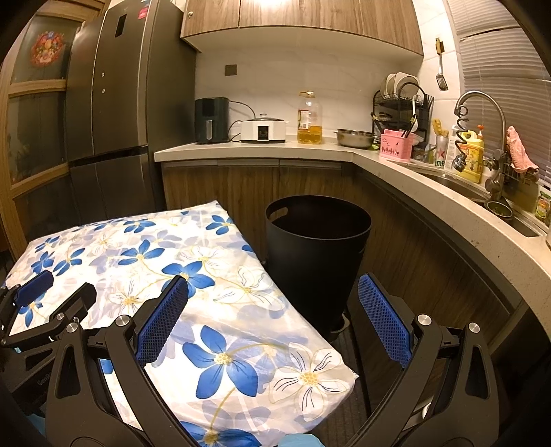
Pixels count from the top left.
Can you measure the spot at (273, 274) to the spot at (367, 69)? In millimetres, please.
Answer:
Approximately 1572 millimetres
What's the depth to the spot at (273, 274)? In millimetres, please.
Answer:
Approximately 409 millimetres
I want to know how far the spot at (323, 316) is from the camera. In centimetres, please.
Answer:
Approximately 42.9 centimetres
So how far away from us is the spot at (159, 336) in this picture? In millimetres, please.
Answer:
Approximately 68 millimetres
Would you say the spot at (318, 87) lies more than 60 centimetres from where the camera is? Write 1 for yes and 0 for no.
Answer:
1
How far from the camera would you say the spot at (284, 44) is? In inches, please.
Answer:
Approximately 42.3 inches
